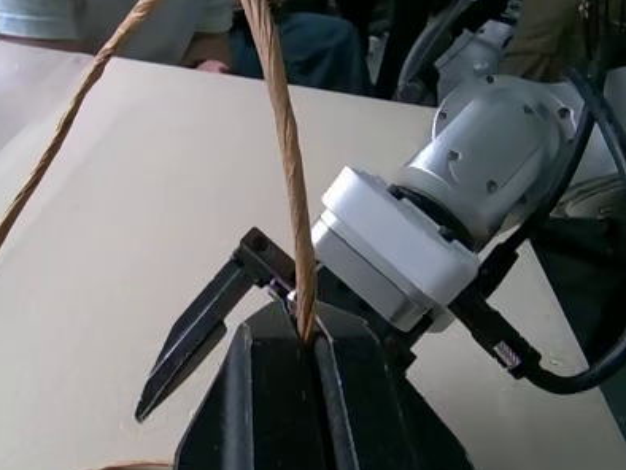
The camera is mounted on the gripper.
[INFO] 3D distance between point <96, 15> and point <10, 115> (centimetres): 38.0
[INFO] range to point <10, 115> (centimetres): 48.5
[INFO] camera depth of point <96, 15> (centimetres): 81.2
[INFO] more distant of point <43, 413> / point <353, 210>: point <43, 413>
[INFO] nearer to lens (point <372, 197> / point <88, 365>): point <372, 197>
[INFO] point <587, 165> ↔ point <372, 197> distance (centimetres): 11.9
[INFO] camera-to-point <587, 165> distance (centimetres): 26.5
